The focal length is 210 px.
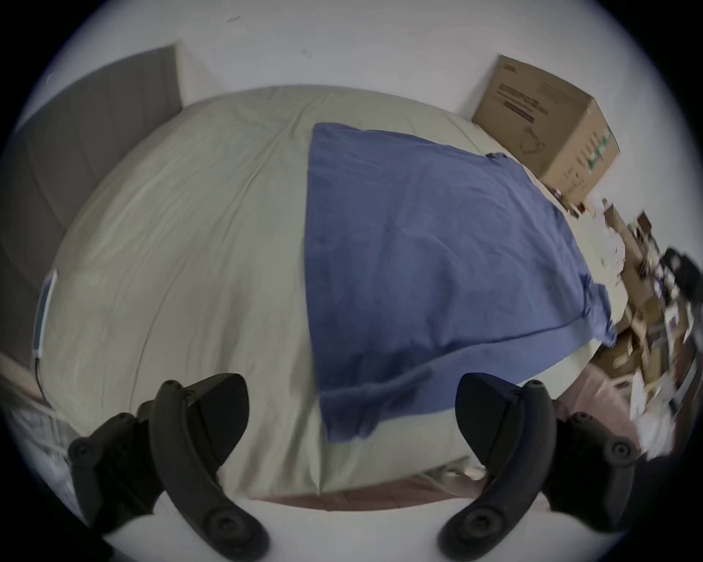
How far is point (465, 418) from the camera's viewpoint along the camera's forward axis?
72 mm

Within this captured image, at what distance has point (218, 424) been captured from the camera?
0.05m

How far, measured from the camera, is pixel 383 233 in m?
0.21

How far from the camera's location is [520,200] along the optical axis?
0.962 ft

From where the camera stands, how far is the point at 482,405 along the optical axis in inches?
2.46

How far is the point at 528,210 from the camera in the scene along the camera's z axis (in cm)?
28.2

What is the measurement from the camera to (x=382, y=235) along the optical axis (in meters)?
0.21

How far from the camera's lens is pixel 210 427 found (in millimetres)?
49

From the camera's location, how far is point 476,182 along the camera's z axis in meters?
0.30
